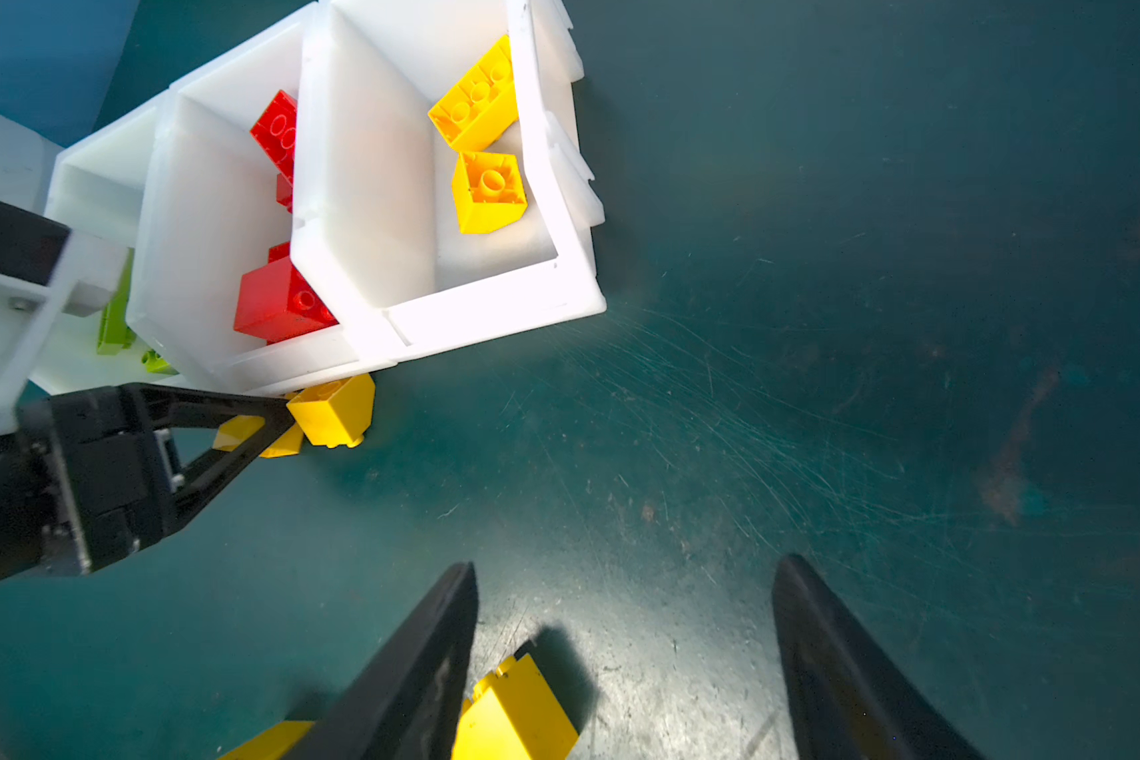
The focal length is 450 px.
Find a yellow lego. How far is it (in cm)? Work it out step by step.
Position in the image: (474, 112)
Endpoints: (463, 76), (511, 124)
Size in pixels = sqrt((511 - 463)^2 + (124 - 76)^2) = 68 px
Physical size ≈ 3.8 cm
Distance = focal length * physical size / size in pixels = 450 * 3.8 / 68 = 25.1 cm
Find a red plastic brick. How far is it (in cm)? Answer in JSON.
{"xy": [283, 312], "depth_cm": 23.3}
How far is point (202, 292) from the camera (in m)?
0.251
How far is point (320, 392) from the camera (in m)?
0.257
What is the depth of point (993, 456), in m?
0.168
